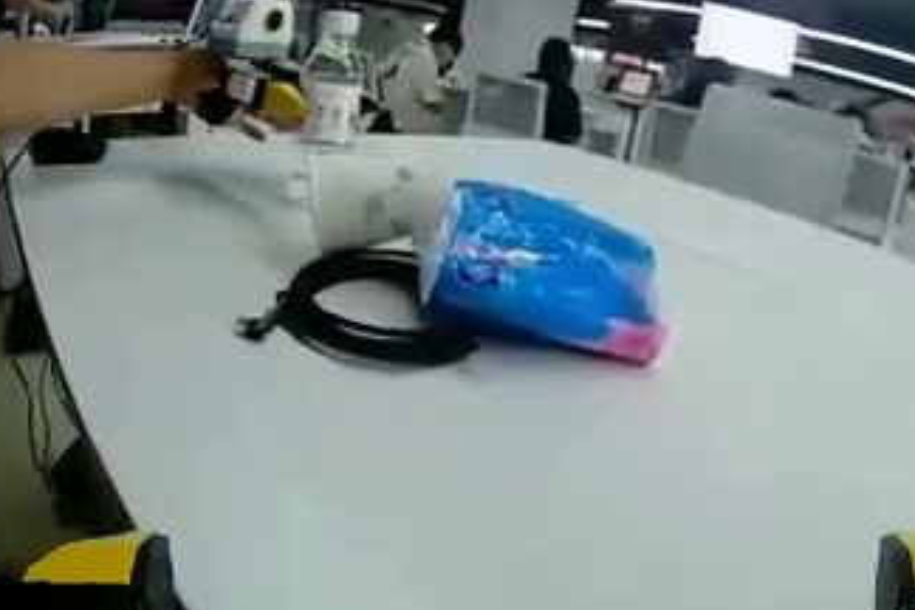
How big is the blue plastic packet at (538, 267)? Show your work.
True span ≈ 13.2 cm
Endpoints: (426, 246), (653, 290)
Span in pixels = √((653 − 426)² + (290 − 246)²) = 231 px
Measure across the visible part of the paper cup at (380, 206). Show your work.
True span ≈ 5.6 cm
Endpoints: (378, 156), (383, 241)
Span in pixels = √((383 − 378)² + (241 − 156)²) = 85 px
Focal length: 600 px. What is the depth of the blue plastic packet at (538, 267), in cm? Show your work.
Depth = focal length × true span ÷ span in pixels = 600 × 13.2 ÷ 231 = 34.3 cm
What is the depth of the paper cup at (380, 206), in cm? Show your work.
Depth = focal length × true span ÷ span in pixels = 600 × 5.6 ÷ 85 = 39.5 cm
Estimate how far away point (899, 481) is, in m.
0.25
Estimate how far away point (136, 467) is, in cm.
17.9
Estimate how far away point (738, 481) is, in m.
0.24
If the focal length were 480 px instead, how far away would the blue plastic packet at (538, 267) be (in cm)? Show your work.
Depth = focal length × true span ÷ span in pixels = 480 × 13.2 ÷ 231 = 27.4 cm
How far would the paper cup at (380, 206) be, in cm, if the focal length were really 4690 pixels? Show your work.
Depth = focal length × true span ÷ span in pixels = 4690 × 5.6 ÷ 85 = 309.0 cm
